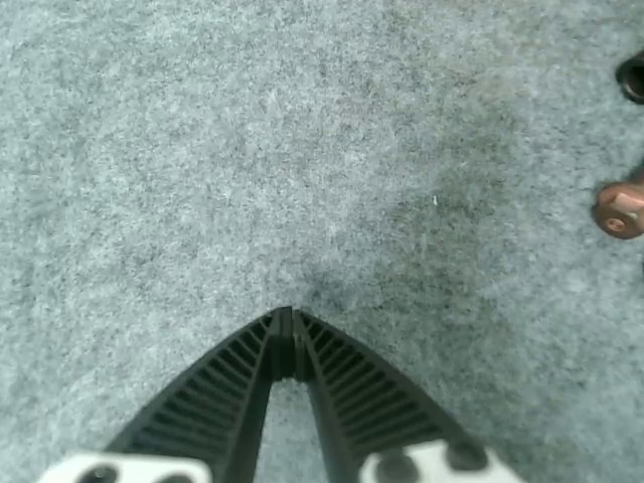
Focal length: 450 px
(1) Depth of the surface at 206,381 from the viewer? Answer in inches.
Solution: Relative to the camera, the surface at 206,381 sits at a depth of 3.9 in.
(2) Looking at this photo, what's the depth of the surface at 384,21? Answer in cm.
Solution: The surface at 384,21 is at a depth of 18.5 cm.
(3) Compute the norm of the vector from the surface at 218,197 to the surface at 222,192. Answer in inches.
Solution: The direct distance between the surface at 218,197 and the surface at 222,192 works out to 0.1 in.
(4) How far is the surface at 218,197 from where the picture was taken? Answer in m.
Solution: In camera coordinates, the surface at 218,197 has a depth of 0.168 m.
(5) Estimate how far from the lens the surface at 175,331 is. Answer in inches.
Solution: In camera coordinates, the surface at 175,331 has a depth of 6.1 in.
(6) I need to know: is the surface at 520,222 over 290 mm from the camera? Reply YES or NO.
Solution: NO
